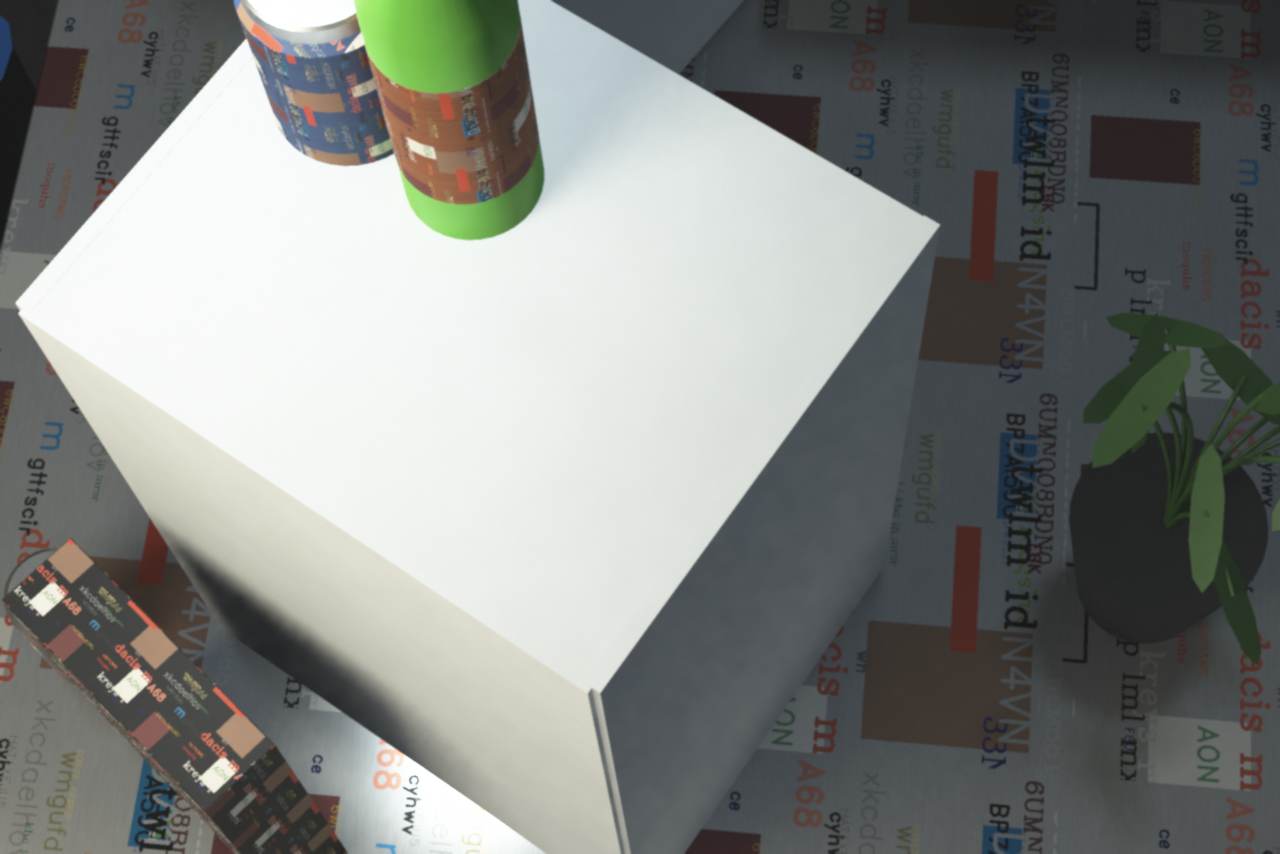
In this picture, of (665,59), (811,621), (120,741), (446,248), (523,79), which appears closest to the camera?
(523,79)

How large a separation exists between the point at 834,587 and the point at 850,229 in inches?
15.95

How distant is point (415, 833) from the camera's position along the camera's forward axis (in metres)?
1.673

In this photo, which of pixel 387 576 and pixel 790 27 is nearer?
pixel 387 576

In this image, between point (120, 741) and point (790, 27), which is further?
point (790, 27)

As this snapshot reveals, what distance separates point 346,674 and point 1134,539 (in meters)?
0.540

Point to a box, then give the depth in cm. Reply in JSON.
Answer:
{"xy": [169, 709], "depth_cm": 142.2}

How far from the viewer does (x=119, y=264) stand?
126.1cm

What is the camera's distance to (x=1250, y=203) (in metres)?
1.843

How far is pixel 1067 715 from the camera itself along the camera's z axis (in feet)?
5.538

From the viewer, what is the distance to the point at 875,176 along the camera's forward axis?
6.121 feet

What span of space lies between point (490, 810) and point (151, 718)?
1.045 ft

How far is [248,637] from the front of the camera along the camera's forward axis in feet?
5.556

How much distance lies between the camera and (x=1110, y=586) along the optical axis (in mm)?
1598

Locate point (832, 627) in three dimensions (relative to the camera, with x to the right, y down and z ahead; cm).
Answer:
(13.7, 14.3, 168.4)

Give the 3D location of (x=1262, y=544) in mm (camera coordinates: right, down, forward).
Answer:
(422, 80, 1605)

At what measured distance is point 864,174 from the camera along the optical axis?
1.867m

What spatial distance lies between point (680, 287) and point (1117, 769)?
0.619 m
